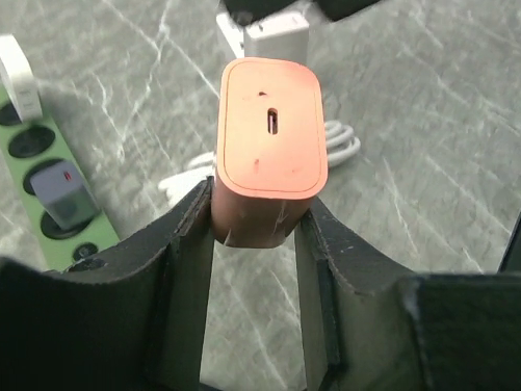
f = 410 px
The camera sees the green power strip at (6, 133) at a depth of 34.1 centimeters.
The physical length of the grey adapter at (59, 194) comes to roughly 4.4 centimeters.
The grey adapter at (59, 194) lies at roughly 25.6 centimeters from the camera.
